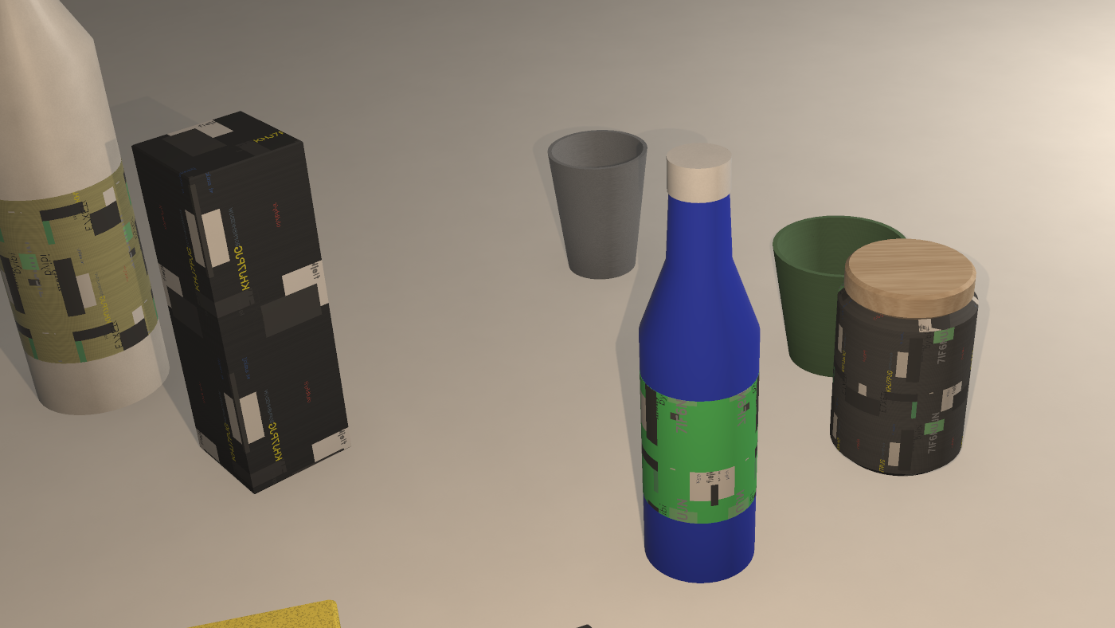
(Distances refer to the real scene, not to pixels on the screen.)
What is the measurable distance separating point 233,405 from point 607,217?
0.326m

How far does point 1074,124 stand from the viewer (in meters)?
1.207

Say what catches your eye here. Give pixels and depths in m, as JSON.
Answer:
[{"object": "bottle", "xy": [699, 383], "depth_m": 0.643}, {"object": "jar", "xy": [903, 355], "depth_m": 0.728}]

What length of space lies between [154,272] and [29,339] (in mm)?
200

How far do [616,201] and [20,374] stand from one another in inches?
17.12

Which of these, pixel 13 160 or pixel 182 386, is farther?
pixel 182 386

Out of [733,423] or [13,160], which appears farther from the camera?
[13,160]

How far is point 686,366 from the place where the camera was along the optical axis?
0.639m

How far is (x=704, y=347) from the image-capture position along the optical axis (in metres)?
0.635

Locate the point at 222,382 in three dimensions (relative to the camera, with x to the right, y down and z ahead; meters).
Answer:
(-0.191, 0.039, 0.764)

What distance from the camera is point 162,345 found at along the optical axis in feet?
2.982

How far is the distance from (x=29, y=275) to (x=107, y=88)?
0.661m

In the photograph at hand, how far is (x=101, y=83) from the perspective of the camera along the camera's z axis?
81.6cm

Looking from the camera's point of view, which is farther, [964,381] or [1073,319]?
[1073,319]

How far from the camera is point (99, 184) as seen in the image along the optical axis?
0.819 metres

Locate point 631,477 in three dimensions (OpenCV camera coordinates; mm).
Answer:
(43, 96, 788)

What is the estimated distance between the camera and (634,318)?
3.113ft

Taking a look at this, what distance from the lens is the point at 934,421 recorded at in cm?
75.1
